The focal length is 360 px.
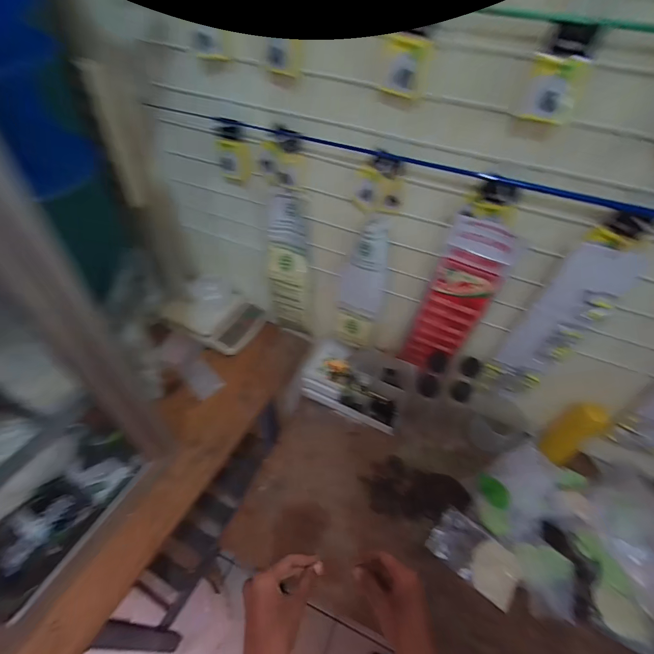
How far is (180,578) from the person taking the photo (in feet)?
3.152

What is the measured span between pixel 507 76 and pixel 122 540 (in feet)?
2.833

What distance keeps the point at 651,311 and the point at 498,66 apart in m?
0.441

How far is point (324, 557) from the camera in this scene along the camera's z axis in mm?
677

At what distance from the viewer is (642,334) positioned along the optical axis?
593 mm

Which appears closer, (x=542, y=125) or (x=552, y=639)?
(x=542, y=125)

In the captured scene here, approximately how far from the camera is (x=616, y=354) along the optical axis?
0.604m

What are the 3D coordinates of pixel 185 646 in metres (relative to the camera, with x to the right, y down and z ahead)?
(-0.428, 0.965, 1.091)

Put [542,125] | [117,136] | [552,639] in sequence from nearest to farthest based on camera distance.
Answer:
[542,125] < [552,639] < [117,136]

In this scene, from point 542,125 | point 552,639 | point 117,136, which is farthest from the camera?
point 117,136

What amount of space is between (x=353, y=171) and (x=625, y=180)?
0.369m

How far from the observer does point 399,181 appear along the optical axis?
56.9cm

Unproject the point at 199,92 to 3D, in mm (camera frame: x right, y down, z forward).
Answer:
(-215, -395, 609)

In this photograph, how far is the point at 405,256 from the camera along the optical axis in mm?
716

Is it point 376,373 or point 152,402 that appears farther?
point 376,373

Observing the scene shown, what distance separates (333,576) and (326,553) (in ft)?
0.124

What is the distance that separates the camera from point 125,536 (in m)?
0.592

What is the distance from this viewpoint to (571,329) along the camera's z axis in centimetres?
61.8

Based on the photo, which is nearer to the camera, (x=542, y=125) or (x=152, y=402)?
(x=542, y=125)

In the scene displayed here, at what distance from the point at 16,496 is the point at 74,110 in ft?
2.107

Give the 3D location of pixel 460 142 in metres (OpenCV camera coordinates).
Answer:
(0.187, -0.260, 0.507)

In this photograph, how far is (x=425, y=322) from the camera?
72.8 centimetres

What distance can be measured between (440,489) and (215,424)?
1.593ft
